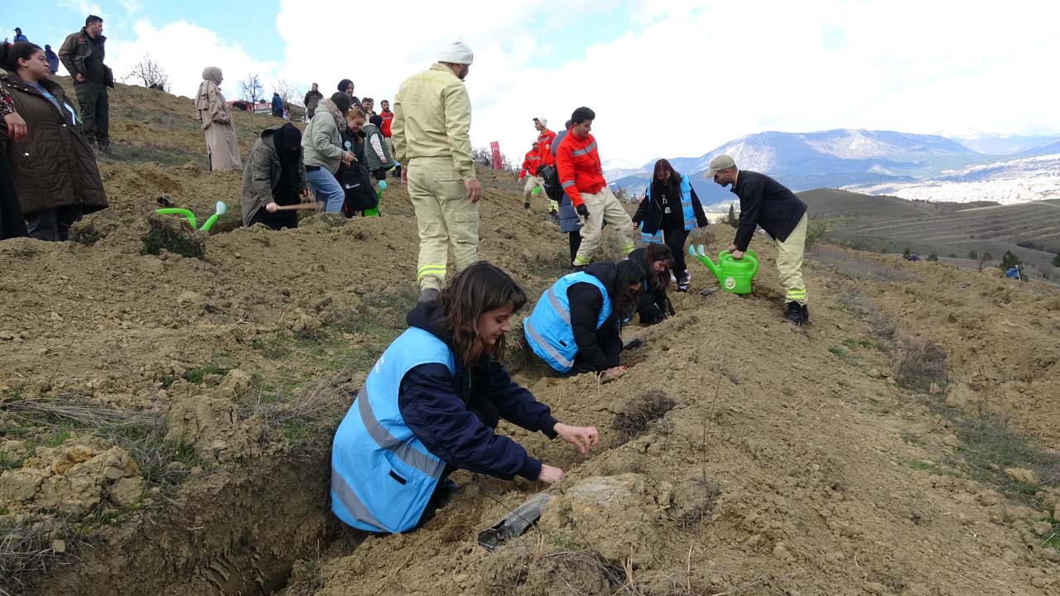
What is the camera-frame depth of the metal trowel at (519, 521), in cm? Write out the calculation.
Edges: (480, 546), (552, 495)
Real span across the line of sight: about 32.2 cm
Apparent span = sqrt((552 - 480)^2 + (546 - 495)^2) = 88 px
Focal length: about 660 px
Distance = focal length * real span / apparent span = 660 * 32.2 / 88 = 241.5 cm
